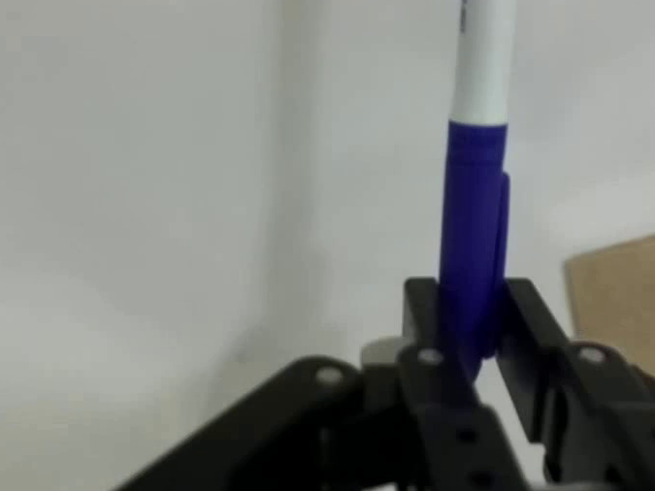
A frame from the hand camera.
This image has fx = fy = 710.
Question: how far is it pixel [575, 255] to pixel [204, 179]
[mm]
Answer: about 124 millimetres

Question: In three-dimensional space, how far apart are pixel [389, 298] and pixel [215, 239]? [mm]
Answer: about 61 millimetres

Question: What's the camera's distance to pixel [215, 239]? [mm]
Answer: about 224 millimetres

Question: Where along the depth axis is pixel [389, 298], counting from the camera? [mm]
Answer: about 237 millimetres

